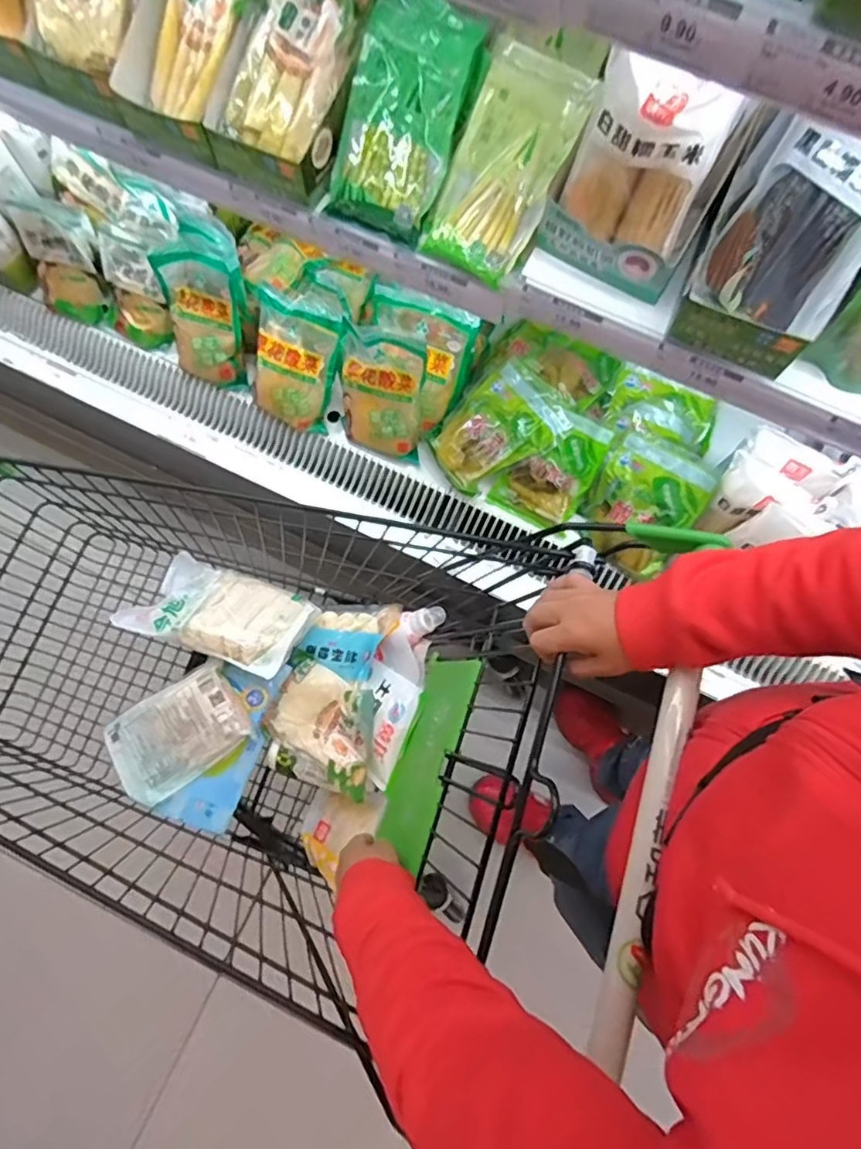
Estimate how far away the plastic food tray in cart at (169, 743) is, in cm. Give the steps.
Edge pixels: (117, 775), (238, 697)
Actual size ≈ 20.6 cm
Size in pixels = √((238 - 117)² + (775 - 697)²) = 144 px
Focal length ≈ 600 px
Distance = focal length × actual size / size in pixels = 600 × 20.6 / 144 = 85.8 cm
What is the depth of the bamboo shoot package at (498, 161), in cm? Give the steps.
Edge pixels: (552, 56), (456, 266)
Actual size ≈ 26.5 cm
Size in pixels = √((552 - 456)² + (266 - 56)²) = 231 px
Distance = focal length × actual size / size in pixels = 600 × 26.5 / 231 = 68.8 cm
